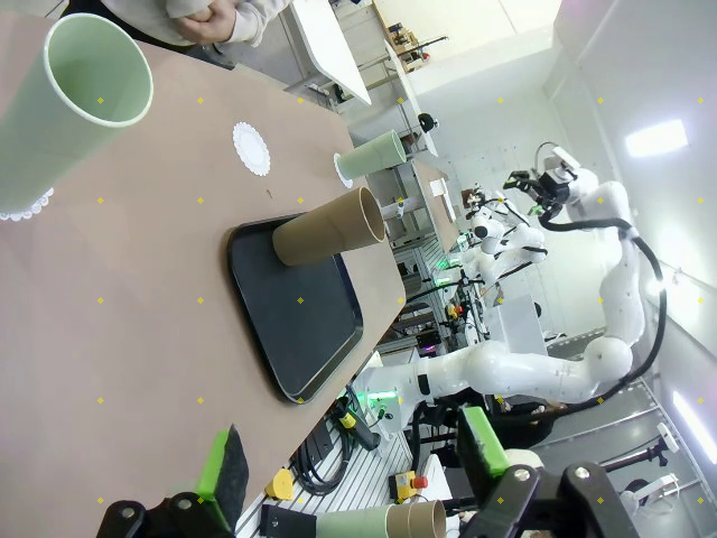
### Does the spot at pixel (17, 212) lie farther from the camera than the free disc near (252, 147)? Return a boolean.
false

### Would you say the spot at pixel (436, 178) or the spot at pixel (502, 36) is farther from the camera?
spot at pixel (502, 36)

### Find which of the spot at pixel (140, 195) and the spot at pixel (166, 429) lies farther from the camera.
spot at pixel (140, 195)

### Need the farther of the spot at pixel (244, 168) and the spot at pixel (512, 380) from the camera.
spot at pixel (512, 380)

